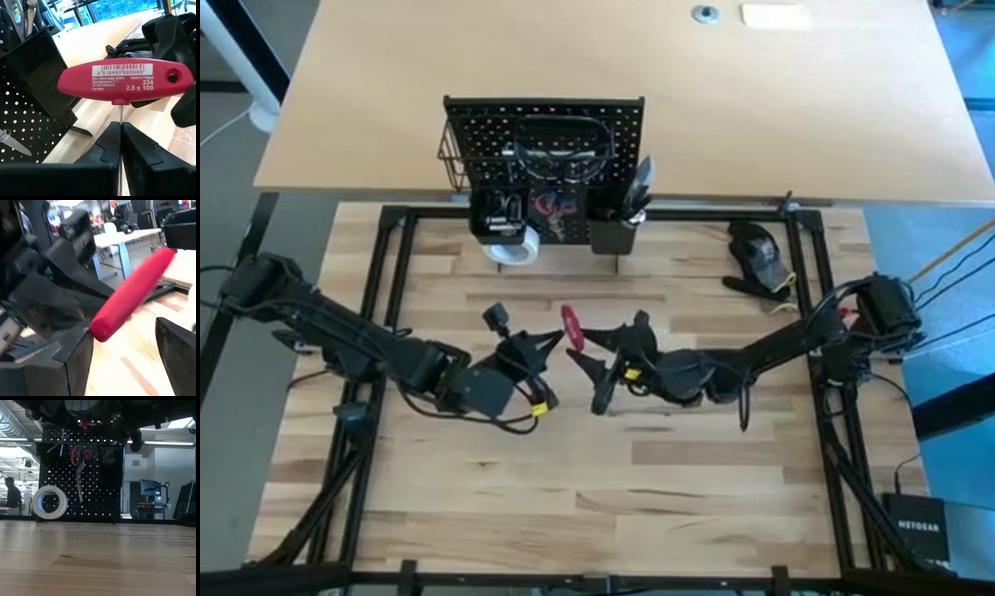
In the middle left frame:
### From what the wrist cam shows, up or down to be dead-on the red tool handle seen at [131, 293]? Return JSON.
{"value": "up"}

